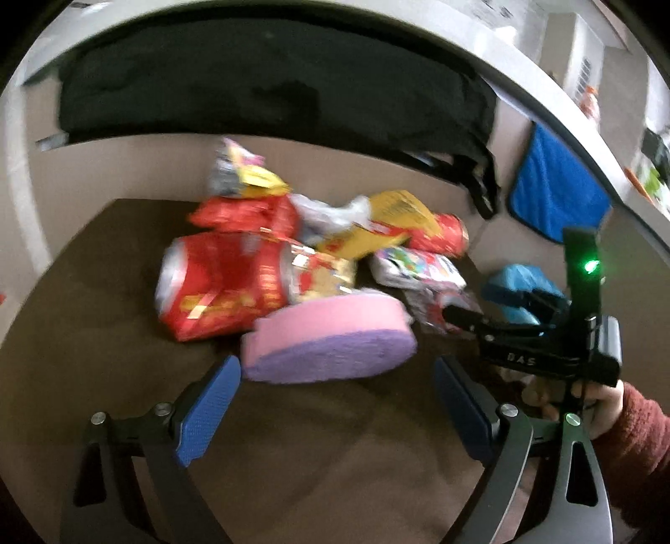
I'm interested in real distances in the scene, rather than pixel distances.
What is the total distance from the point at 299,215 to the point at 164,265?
0.135m

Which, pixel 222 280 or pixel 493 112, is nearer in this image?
pixel 222 280

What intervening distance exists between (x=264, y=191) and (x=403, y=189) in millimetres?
204

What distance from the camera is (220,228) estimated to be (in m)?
0.205

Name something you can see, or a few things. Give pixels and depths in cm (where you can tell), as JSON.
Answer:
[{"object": "red sleeve", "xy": [640, 441]}, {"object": "brown-clothed table", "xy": [335, 469], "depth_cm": 13.1}]

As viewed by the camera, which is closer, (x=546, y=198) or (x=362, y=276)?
(x=362, y=276)

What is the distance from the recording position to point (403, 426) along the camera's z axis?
0.164 m

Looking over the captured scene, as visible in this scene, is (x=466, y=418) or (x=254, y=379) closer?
(x=466, y=418)

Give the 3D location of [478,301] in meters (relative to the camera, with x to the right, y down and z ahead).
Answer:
(0.194, 0.028, 0.313)

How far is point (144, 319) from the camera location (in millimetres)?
168

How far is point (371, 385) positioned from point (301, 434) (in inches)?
2.64

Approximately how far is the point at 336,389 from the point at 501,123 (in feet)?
1.283

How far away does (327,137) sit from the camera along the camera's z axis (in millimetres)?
276

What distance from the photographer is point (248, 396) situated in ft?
0.506

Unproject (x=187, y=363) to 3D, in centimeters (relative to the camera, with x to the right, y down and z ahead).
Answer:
(-10.6, 5.9, 15.7)

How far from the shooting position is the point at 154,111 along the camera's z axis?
210 mm

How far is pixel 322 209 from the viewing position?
235 mm

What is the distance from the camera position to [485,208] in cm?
32.5
